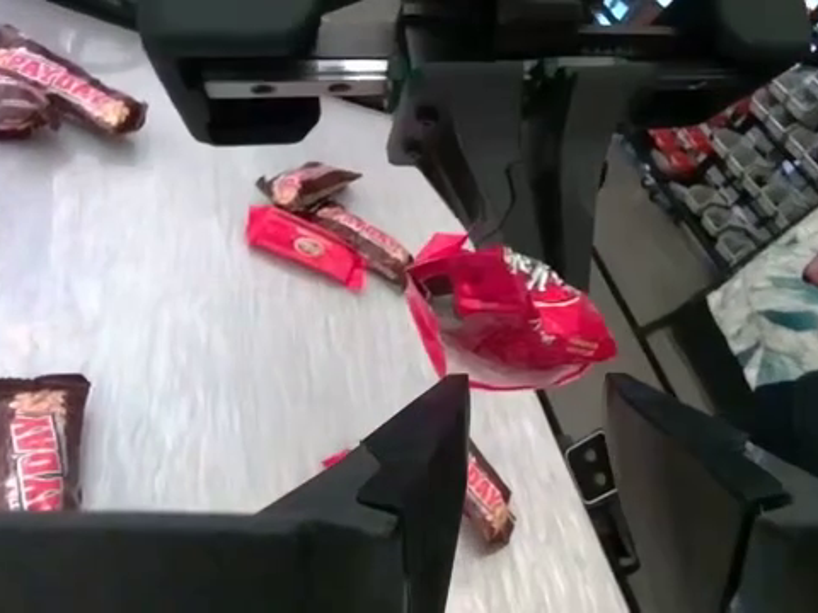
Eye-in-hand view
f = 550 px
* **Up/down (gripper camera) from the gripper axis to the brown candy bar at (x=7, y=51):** Up.
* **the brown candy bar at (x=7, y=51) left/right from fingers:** 313 mm left.
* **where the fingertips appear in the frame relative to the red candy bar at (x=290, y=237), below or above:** Below.
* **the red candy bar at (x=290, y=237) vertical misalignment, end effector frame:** 27 mm down.
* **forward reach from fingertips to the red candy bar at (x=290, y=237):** 286 mm.
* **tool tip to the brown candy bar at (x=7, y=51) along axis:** 282 mm.
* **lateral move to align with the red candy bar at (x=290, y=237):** 150 mm left.
